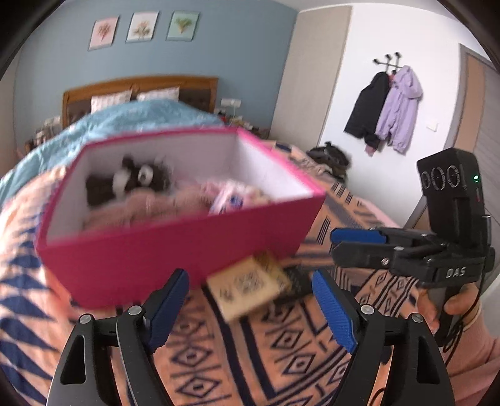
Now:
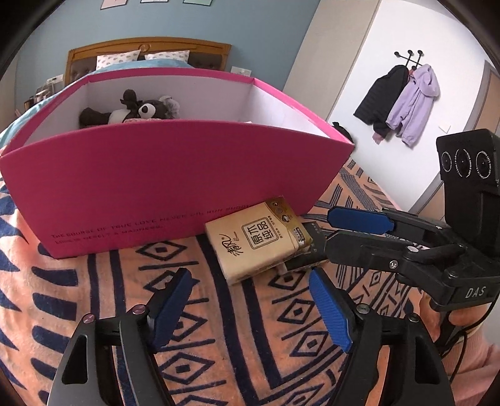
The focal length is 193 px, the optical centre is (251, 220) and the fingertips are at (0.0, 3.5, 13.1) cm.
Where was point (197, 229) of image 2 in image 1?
[200, 283]
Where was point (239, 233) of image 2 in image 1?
[233, 284]
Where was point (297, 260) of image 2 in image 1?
[284, 299]
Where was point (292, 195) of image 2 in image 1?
[277, 244]
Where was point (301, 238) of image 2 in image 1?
[282, 284]
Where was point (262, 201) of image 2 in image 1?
[251, 255]
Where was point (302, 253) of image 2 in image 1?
[286, 294]
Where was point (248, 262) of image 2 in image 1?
[242, 306]
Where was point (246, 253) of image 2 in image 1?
[240, 299]
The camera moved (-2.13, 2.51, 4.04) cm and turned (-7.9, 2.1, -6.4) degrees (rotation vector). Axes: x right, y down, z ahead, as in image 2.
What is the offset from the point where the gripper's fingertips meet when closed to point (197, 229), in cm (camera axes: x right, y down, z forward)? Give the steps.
In image 1: (200, 283)
Lens distortion: too large to triangulate
Depth by eye: about 16.0 cm
Right of the camera = (x - centre x) * depth / focal length = (197 - 251) * 16.0 / 193 = -4.5 cm
Down from the camera = (y - centre y) * depth / focal length = (229 - 220) * 16.0 / 193 = 0.7 cm
From the fingertips = (right, down, depth) - fingertips = (-4.5, 0.7, 16.0) - (0.0, 3.5, 13.1) = (-4.5, -2.8, 2.9) cm
Between the fingers? no
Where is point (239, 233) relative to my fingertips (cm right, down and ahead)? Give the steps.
In image 1: (233, 284)
Lens distortion: too large to triangulate
Depth by eye: about 14.7 cm
Right of the camera = (x - centre x) * depth / focal length = (239 - 251) * 14.7 / 193 = -0.9 cm
Down from the camera = (y - centre y) * depth / focal length = (233 - 220) * 14.7 / 193 = 1.0 cm
From the fingertips = (right, down, depth) - fingertips = (-0.9, 1.0, 14.7) - (0.0, 3.5, 13.1) = (-0.9, -2.5, 1.6) cm
Between the fingers? no
